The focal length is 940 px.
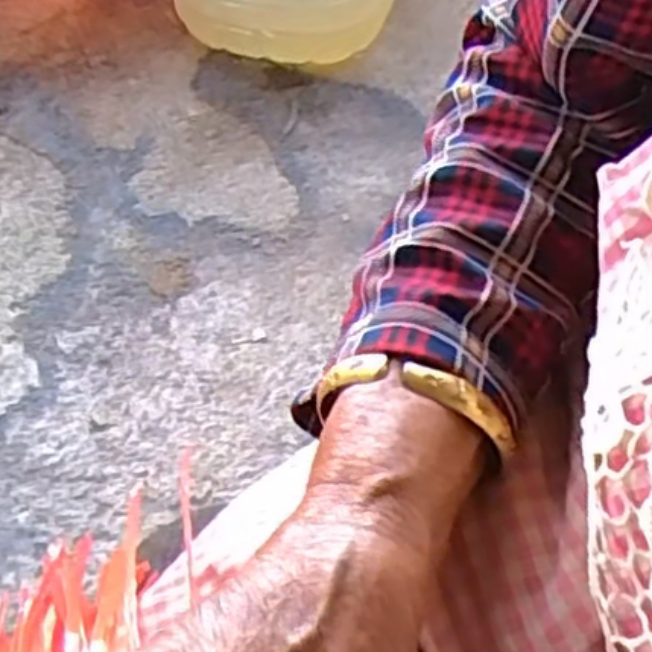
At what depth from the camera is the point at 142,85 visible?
98.4cm

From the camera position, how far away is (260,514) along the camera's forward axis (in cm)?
39.2

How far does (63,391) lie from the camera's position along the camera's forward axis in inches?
31.35

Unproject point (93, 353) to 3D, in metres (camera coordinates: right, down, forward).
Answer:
(-0.200, 0.023, 0.818)

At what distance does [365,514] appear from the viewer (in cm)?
23.9

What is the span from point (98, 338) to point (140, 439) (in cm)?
10.7

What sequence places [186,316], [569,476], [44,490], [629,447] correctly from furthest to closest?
[186,316]
[44,490]
[569,476]
[629,447]

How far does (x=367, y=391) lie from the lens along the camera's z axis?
268 millimetres

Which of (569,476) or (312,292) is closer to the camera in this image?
(569,476)

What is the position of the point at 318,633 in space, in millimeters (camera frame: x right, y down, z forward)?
(-2, 70, 218)

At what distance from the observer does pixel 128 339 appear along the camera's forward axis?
32.64 inches

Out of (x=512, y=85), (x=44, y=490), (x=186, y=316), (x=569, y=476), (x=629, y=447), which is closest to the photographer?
(x=629, y=447)

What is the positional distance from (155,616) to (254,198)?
1.951 ft

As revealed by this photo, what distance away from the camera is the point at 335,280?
0.871m

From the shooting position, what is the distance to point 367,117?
976 mm

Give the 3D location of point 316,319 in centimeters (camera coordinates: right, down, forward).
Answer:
(-0.8, -0.6, 84.9)

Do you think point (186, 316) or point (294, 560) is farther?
point (186, 316)

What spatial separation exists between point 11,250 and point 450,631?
0.696m

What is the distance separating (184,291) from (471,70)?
547 millimetres

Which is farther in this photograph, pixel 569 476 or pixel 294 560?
pixel 569 476

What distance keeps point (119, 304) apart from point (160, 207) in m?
0.116

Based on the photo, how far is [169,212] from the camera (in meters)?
0.904

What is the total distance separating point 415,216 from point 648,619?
14.8cm
